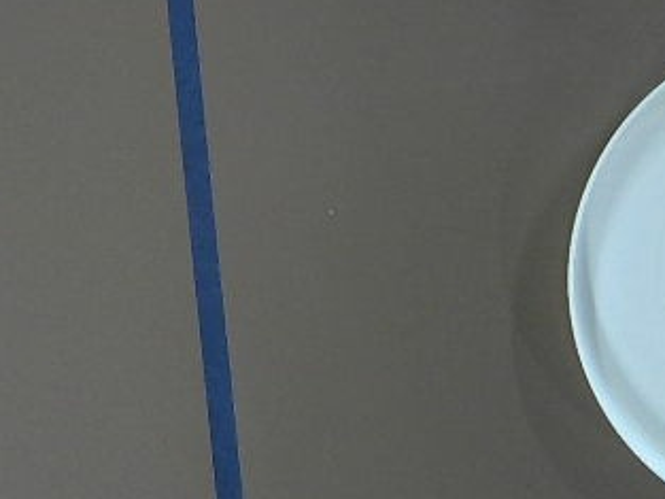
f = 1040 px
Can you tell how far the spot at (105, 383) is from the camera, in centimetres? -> 40.2 centimetres.
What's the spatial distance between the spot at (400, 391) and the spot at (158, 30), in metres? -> 0.168 metres.
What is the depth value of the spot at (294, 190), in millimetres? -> 402 millimetres.
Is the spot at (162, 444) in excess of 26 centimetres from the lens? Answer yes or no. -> Yes.
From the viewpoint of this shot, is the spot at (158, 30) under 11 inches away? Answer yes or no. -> No.
